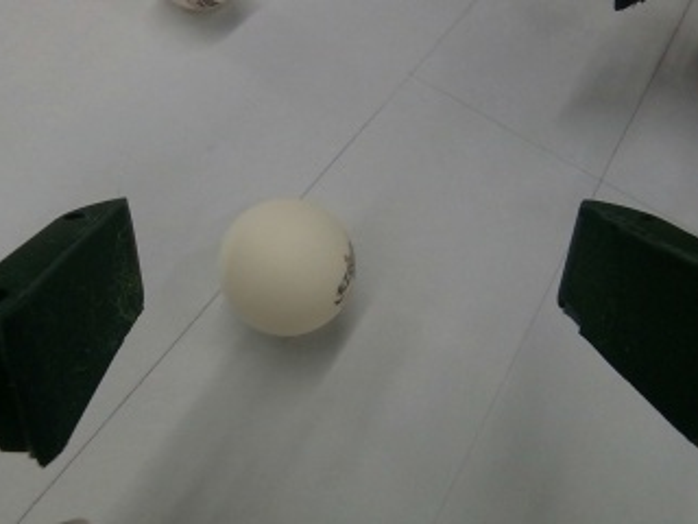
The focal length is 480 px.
For the log: distance between the white table sheet at (22, 108) and the spot at pixel (280, 276) in millimetres? No need to be exact. Just the number.
136
Say whether the spot at pixel (271, 459) is located less than 70 millimetres from the camera that shot this.
No
How far into the scene is the white table sheet at (22, 108), counting from the camera in millimetres? No need to be exact. Just the number.
175
Is it the case that the spot at pixel (249, 101) is closer to the camera than the spot at pixel (125, 385)?
No
camera to the spot at pixel (520, 361) distance pls
Report lengths in millimetres. No need to be exact. Just the number.
159
What is the depth value of the spot at pixel (101, 175) in millimetres? No need to be exact. Just the number.
167
Estimate the depth separation of the spot at pixel (629, 191) relative to the spot at pixel (280, 276). Report lengths in millimetres. No need to be exact. Just the number.
78
